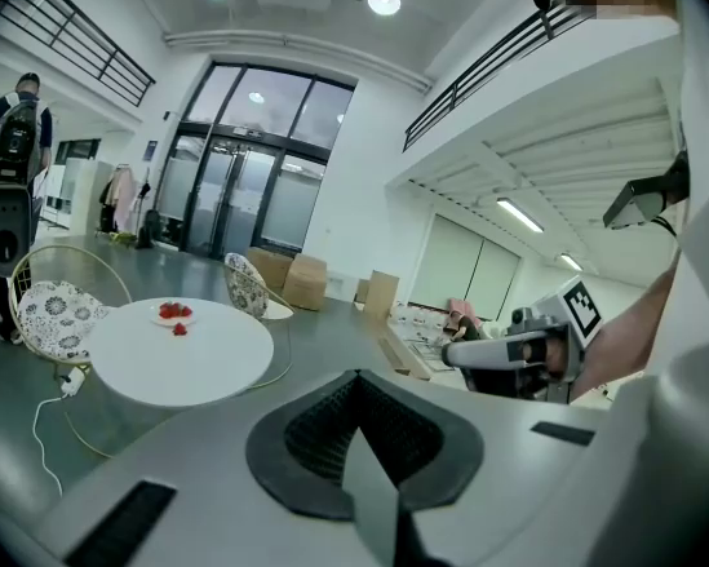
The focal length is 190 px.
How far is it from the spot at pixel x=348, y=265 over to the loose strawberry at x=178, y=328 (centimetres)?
roughly 328.7 cm
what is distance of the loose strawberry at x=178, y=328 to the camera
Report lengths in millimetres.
roughly 402 mm
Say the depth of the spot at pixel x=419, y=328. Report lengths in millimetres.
roughly 3909 mm
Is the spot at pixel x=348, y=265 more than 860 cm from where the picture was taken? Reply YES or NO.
NO
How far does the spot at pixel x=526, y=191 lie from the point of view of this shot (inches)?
roughly 78.4 in
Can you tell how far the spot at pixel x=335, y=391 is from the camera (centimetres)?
roughly 9.2 cm
